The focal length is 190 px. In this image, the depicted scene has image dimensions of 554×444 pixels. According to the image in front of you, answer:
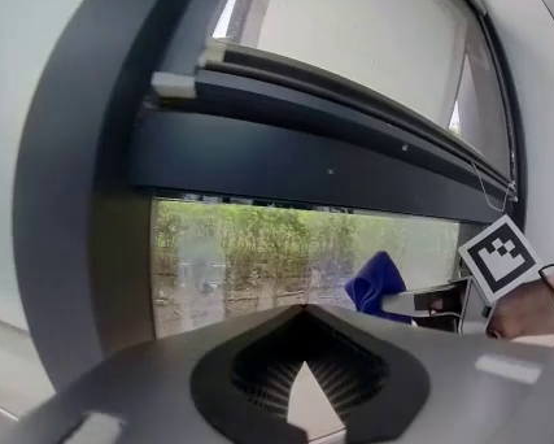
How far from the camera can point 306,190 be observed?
17.8 centimetres

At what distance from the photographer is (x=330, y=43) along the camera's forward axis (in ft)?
1.19

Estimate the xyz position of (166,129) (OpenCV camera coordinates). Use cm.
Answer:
(-9.1, -7.4, 14.3)

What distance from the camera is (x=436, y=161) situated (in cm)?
20.4

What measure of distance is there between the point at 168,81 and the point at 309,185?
5.81 inches

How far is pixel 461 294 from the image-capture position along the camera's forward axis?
0.15 m

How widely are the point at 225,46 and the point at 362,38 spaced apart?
493 mm

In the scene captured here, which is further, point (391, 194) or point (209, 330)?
point (391, 194)

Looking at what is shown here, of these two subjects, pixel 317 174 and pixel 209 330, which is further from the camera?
pixel 317 174

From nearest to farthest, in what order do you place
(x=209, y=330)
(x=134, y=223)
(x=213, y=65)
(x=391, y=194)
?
(x=209, y=330) < (x=213, y=65) < (x=134, y=223) < (x=391, y=194)

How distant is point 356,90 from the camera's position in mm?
167

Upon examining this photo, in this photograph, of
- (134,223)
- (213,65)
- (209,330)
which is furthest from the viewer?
(134,223)

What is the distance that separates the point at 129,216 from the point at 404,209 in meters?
0.29

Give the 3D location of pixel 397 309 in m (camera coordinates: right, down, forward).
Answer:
(0.152, 0.116, 0.212)

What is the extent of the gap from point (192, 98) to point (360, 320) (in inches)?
7.53

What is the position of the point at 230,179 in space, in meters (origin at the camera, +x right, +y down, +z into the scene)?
(-0.039, -0.035, 0.161)

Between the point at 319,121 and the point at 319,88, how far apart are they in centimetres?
3.2

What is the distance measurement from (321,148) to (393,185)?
0.343 feet

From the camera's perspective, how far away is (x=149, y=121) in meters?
0.14

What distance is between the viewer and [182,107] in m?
0.14

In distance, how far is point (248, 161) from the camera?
0.16 m

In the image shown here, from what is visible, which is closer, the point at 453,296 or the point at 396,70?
the point at 453,296

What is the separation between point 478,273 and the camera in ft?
0.42
